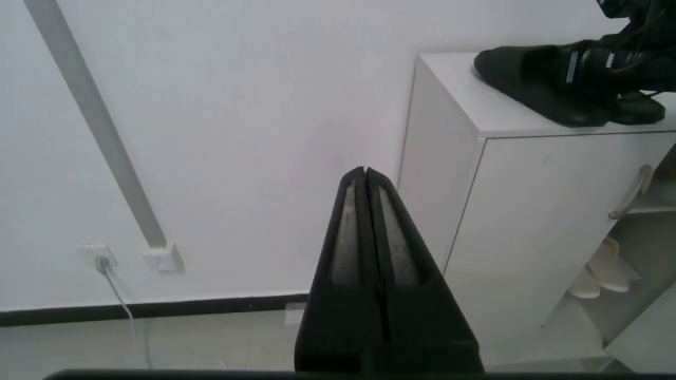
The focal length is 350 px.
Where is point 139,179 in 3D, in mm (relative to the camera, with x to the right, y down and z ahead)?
(-379, -29, 666)

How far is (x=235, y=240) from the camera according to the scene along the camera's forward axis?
31.32 inches

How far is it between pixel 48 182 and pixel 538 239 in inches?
33.53

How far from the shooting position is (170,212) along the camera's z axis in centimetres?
72.6

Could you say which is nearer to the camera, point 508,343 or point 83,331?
point 508,343

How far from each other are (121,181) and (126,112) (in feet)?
0.457

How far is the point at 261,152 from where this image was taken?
25.47 inches

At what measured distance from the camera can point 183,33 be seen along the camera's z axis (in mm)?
506

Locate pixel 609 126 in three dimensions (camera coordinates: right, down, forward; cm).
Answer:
(28.4, -7.1, 35.3)

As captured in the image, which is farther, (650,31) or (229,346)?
(229,346)

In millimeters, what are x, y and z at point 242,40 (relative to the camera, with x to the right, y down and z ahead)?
(-141, -233, 519)

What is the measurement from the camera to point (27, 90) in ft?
1.786

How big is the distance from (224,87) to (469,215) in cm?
42.3

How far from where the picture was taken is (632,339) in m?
0.706

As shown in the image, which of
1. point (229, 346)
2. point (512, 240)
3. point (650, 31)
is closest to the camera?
point (650, 31)

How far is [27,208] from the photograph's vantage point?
696 millimetres

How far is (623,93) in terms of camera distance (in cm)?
35.3

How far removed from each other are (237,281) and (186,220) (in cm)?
24.0

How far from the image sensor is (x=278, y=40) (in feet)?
1.716

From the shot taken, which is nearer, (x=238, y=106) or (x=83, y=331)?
(x=238, y=106)

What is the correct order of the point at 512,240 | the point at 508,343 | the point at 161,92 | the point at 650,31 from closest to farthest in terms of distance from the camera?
the point at 650,31
the point at 512,240
the point at 161,92
the point at 508,343

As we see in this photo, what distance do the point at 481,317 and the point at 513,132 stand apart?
1.250 feet

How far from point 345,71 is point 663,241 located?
2.170 ft
